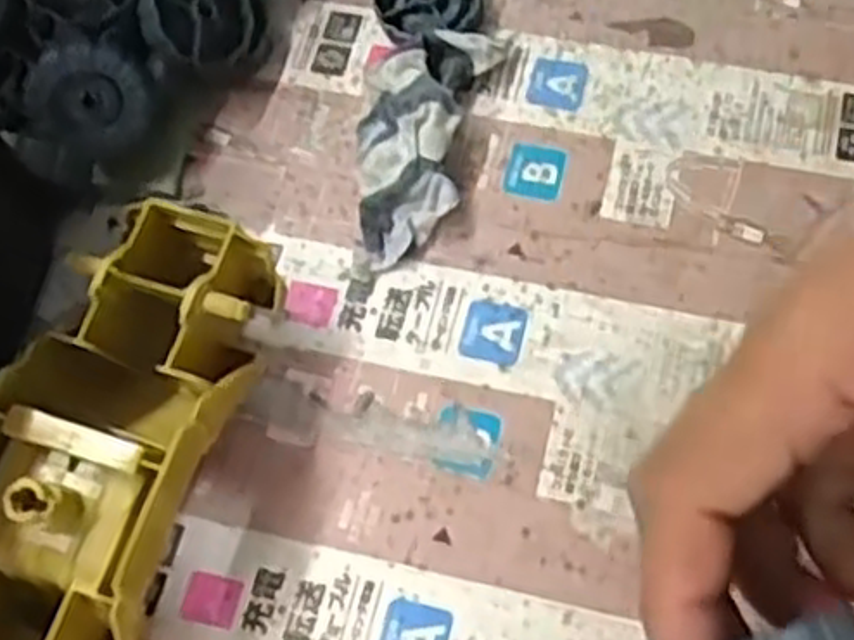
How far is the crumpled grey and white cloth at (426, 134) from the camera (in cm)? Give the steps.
Edge pixels: (451, 30), (371, 275)
Actual span ≈ 8.8 cm
Span in pixels = √((451 - 371)² + (275 - 30)²) = 258 px
Focal length ≈ 1110 px
Depth = focal length · actual span / span in pixels = 1110 · 8.8 / 258 = 37.9 cm
